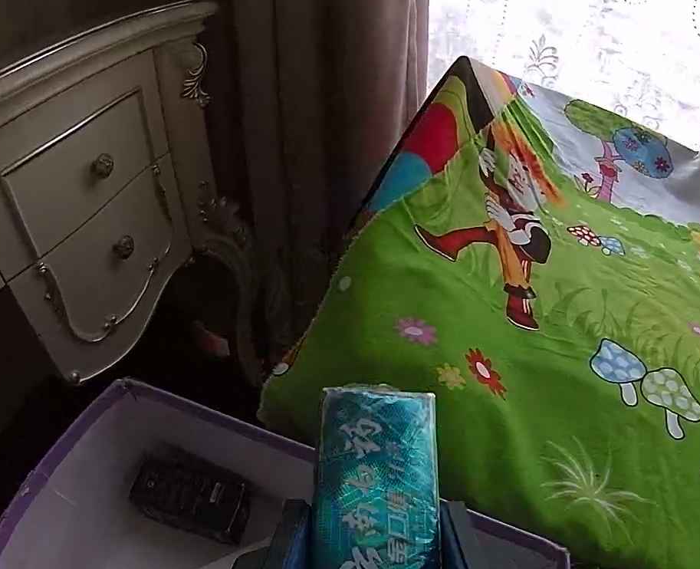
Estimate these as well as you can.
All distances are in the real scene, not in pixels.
The distance separating the spot at pixel (320,63) and the spot at pixel (390,529) is roughly 23 in.
The depth of the spot at pixel (493,537) is 9 in.
Measured from the camera, the spot at pixel (627,557) sits behind the spot at pixel (390,529) by 4 in.
Straight-line distance, the spot at pixel (215,338) to the spot at pixel (627,557): 42 in.
Relative to the camera, the spot at pixel (320,63) sits at a depth of 23 in.
distance from the spot at pixel (493,537) to the spot at pixel (430,326) is roughly 5 in
Looking through the camera, the spot at pixel (215,338) is about 45 in away.
